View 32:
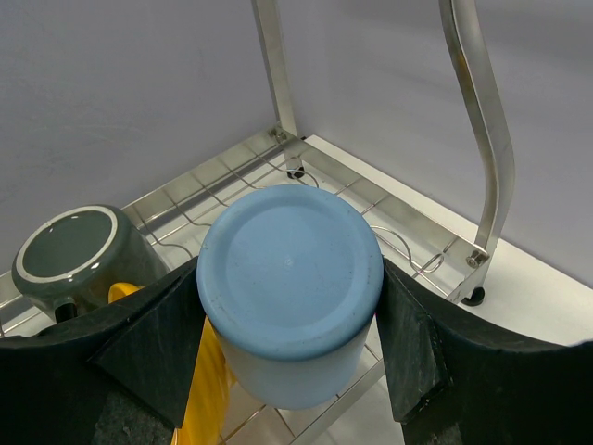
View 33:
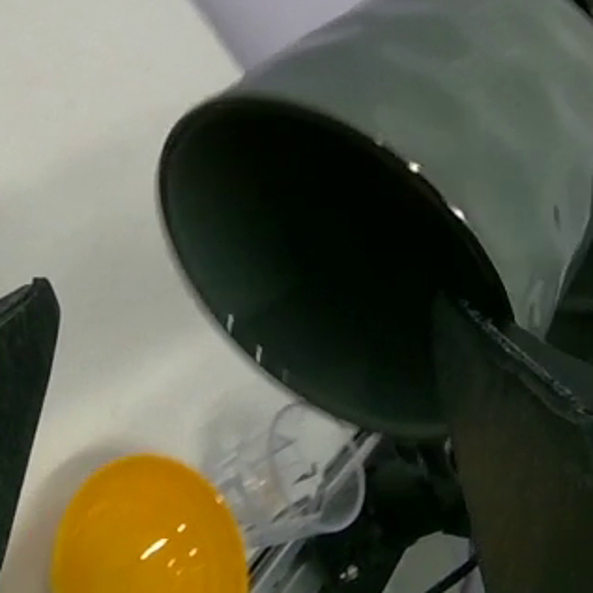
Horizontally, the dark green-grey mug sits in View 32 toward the left.
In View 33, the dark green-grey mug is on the right.
